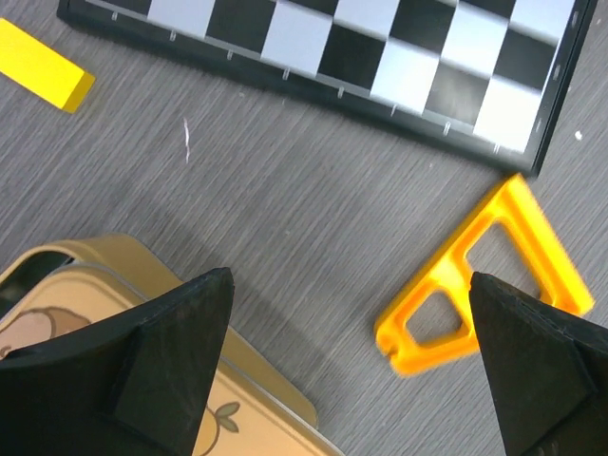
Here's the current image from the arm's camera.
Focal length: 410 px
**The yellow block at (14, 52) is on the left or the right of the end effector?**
left

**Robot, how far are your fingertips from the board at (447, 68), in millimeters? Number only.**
149

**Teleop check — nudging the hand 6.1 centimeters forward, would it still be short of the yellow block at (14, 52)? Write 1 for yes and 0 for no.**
1

